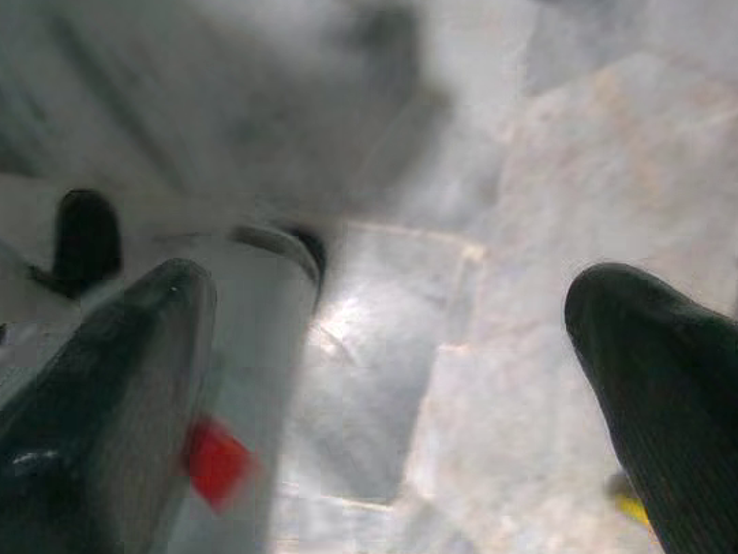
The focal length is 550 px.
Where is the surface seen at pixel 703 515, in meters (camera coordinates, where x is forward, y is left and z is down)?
(0.070, -0.040, 0.028)

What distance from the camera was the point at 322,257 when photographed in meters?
0.623

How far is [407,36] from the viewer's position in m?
0.597

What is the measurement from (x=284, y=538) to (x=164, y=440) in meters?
0.661

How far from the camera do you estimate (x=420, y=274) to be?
632mm

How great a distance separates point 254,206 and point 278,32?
19.1cm

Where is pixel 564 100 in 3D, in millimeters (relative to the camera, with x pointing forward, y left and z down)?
(619, -215, -196)

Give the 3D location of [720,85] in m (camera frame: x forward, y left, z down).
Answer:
(0.628, -0.390, -0.214)

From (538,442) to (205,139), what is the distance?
20.32 inches

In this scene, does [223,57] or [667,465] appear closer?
[667,465]

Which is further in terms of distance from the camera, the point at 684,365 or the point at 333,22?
the point at 333,22

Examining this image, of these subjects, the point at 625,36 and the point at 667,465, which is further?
the point at 625,36

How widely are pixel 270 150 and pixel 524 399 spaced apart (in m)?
0.406

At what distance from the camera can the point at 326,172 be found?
610 millimetres

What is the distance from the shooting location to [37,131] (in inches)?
22.96

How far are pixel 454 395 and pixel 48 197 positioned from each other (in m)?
0.509

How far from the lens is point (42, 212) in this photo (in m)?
0.594

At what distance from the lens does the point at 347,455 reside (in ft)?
2.159

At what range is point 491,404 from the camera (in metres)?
0.660

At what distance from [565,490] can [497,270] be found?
0.277 metres

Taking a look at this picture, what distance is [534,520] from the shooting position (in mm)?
684
